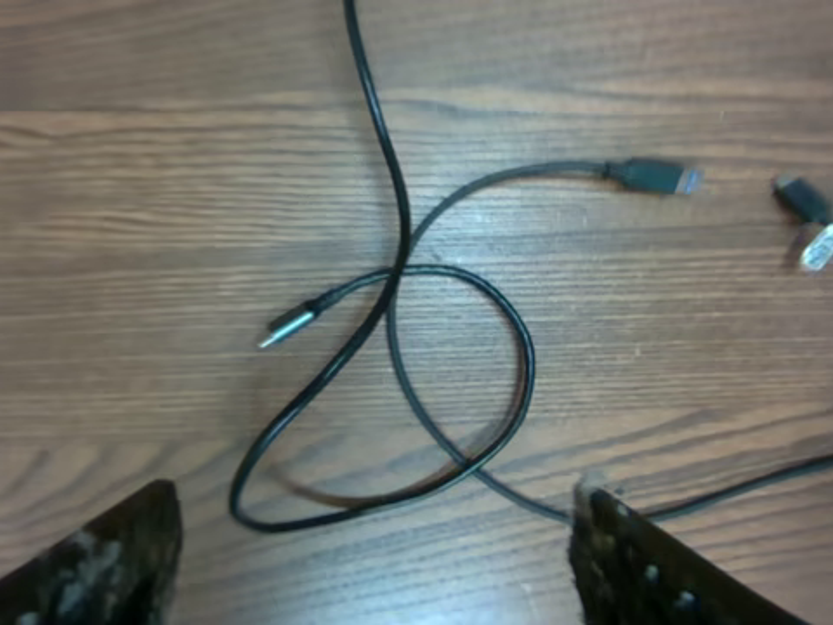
how much do we shift the wrist sideways to center the fingers on the small plug @ 646,174
0.125 metres right

Is the target, the white tag, left or right of where the fingers are?
right

What's the along-axis gap between the gripper tips and the small plug @ 646,174?
0.198 metres

Looking at the wrist feed, should the fingers be moved up or down to point at the small plug @ 646,174?
up

What's the approach distance from the fingertips to the white tag?
0.182 metres

